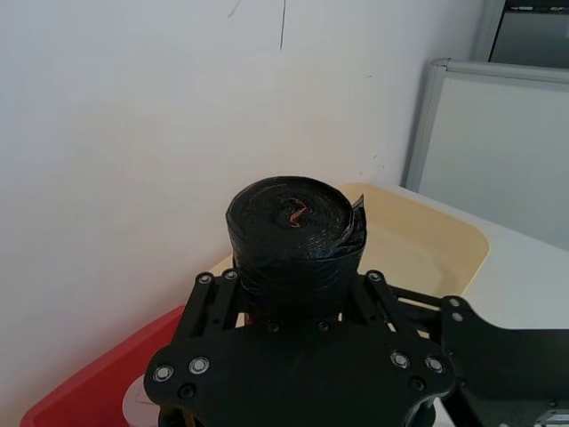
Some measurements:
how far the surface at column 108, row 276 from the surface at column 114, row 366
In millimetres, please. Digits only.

93

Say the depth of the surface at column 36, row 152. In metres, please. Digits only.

0.281

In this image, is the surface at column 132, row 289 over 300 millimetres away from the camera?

yes

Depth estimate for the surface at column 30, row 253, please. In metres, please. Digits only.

0.308

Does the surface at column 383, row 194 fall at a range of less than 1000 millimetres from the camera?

yes

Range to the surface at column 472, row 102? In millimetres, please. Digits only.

731

